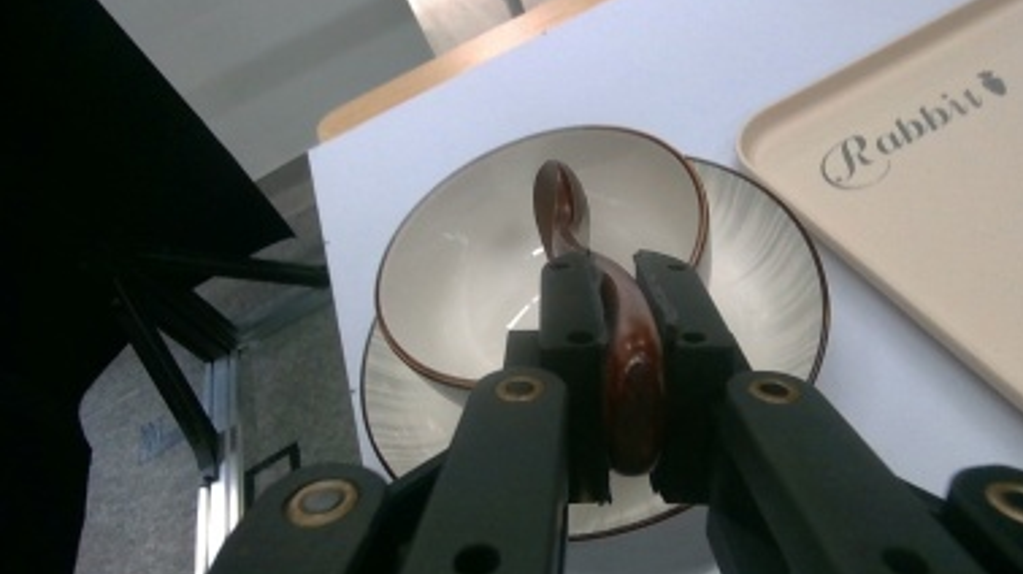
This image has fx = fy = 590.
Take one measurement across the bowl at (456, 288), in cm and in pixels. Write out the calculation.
Actual size ≈ 11.4 cm
Edges: (379, 323), (684, 158)
Apparent size = √((684 − 379)² + (323 − 158)²) = 347 px
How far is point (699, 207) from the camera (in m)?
0.18
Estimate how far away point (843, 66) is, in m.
0.30
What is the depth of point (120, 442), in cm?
127.5
